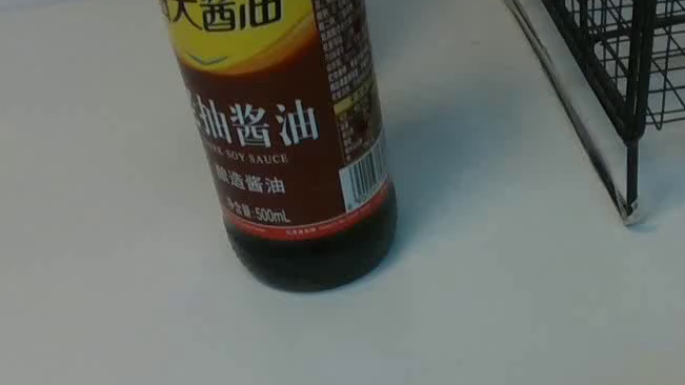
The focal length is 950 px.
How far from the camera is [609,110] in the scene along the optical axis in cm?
35.2

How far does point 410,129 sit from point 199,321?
0.136 metres

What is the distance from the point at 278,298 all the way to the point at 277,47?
0.102 metres

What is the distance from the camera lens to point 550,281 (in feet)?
1.102

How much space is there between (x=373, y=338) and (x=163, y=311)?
8.0 centimetres

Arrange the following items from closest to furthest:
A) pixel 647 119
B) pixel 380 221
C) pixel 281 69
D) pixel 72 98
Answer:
1. pixel 281 69
2. pixel 380 221
3. pixel 647 119
4. pixel 72 98

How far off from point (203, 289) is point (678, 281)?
0.174 meters

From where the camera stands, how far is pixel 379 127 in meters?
0.333

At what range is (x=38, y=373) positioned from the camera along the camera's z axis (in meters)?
0.336

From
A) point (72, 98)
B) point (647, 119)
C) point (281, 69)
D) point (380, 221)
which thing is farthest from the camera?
point (72, 98)

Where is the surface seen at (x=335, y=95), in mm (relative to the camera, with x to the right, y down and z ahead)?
(-2, -30, 304)

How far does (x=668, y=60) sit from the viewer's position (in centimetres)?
42.7

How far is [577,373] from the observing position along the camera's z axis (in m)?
0.300

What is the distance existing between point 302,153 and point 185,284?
85mm

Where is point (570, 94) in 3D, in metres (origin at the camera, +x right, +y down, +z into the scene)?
(0.103, -0.045, 0.429)

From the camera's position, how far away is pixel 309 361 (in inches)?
12.68

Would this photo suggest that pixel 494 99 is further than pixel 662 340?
Yes

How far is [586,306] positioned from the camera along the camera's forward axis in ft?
1.062

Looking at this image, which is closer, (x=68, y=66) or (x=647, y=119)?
(x=647, y=119)

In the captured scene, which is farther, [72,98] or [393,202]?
[72,98]

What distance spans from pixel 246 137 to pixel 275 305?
0.071 metres

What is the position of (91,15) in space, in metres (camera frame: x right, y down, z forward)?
(-0.139, -0.098, 0.558)

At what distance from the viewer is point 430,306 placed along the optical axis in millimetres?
335
